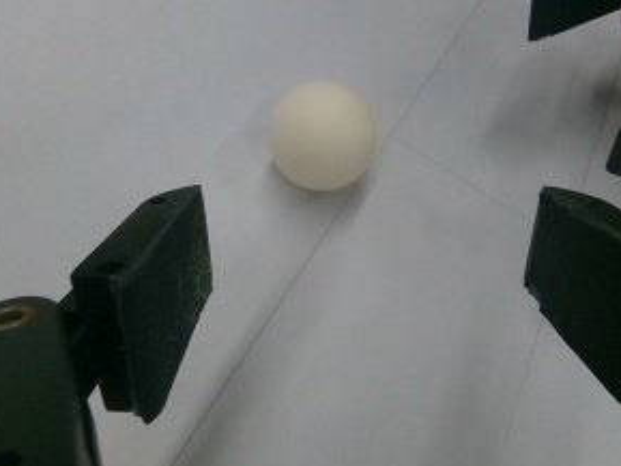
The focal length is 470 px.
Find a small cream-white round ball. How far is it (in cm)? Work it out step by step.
Pixel: (321, 136)
Edges: (322, 80), (322, 190)
Size in the image = 190 - 80 = 110 px
Actual size ≈ 3.9 cm
Depth = focal length × actual size / size in the image = 470 × 3.9 / 110 = 16.7 cm
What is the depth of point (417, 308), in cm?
17.7
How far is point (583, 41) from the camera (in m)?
0.290
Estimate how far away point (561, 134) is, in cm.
24.4
